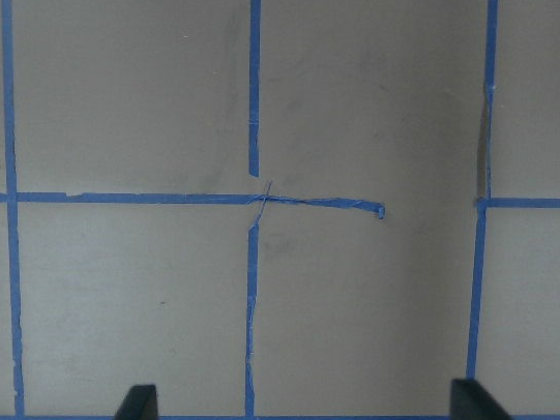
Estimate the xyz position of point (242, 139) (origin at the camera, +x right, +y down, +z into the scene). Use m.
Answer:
(-0.038, -0.072, 0.486)

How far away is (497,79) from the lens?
0.49m

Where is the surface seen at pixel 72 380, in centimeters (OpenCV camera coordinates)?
(-22.0, 18.1, 49.9)

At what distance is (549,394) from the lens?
1.738 feet

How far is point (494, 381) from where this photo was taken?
0.53 meters

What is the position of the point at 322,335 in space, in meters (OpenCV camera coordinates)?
(0.045, 0.134, 0.509)

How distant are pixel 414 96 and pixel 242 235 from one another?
0.22 meters

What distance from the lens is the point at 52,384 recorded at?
498 millimetres

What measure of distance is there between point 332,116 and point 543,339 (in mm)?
332

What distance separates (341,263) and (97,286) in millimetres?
254

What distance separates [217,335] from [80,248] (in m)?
0.17

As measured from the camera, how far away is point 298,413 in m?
0.52

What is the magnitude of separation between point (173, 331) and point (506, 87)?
42.5 cm

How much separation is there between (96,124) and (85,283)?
16.4 cm

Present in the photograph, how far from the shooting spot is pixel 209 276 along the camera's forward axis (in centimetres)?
49.7

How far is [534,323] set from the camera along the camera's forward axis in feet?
1.71

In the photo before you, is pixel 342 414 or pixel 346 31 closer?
pixel 346 31

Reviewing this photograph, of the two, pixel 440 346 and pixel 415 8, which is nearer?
pixel 415 8

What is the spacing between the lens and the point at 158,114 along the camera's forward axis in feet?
1.57

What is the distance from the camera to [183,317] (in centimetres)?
49.9
